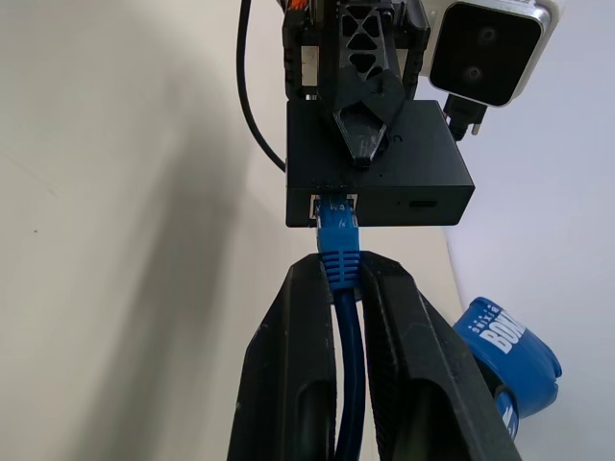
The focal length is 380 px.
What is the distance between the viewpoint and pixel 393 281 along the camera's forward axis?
8.1 cm

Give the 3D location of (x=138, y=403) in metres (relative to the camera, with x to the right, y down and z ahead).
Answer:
(-0.070, 0.074, 0.160)

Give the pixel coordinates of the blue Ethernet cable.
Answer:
[338,248]

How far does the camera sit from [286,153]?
11.3cm

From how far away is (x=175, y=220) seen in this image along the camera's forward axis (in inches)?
8.78

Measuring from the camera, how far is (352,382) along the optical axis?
0.269 feet

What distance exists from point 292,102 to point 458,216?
0.217 ft

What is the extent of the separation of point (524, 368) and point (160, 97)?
0.447m

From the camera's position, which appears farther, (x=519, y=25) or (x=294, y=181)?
(x=519, y=25)

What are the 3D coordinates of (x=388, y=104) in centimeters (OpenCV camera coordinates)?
(2.6, -3.7, 11.2)

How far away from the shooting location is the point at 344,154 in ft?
0.359

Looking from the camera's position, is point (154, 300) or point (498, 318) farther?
point (498, 318)

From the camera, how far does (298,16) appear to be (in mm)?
150

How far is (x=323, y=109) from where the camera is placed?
0.387ft

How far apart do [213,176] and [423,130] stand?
0.592 feet

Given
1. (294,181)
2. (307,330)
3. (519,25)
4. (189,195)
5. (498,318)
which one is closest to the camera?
(307,330)

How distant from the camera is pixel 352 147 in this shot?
0.107 metres

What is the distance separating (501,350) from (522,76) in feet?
1.149
